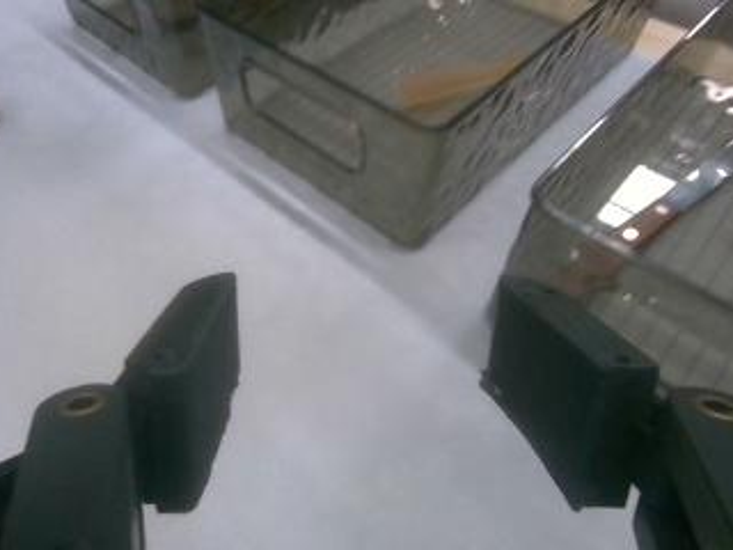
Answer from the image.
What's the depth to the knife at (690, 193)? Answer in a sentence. From the viewpoint of this photo, the knife at (690, 193) is 28.3 cm away.
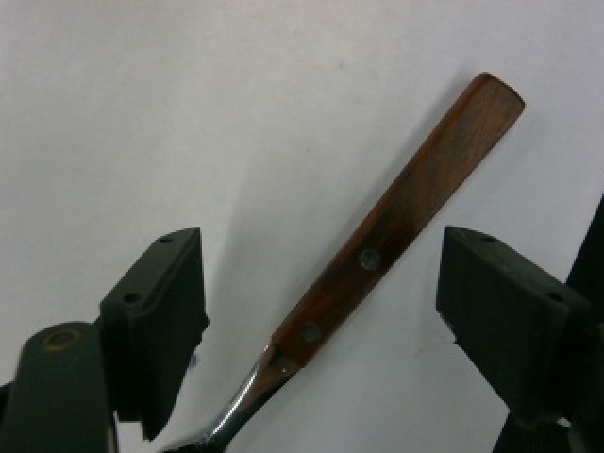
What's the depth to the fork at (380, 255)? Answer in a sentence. From the viewpoint of this photo, the fork at (380, 255) is 12.0 cm away.
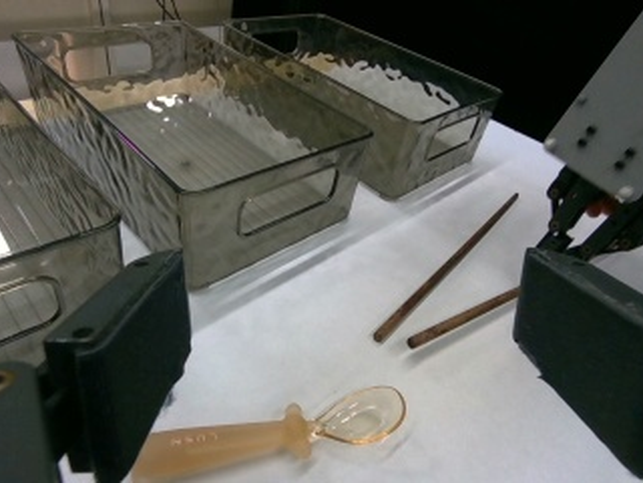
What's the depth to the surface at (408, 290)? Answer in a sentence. From the viewpoint of this photo, the surface at (408, 290) is 30.4 cm away.
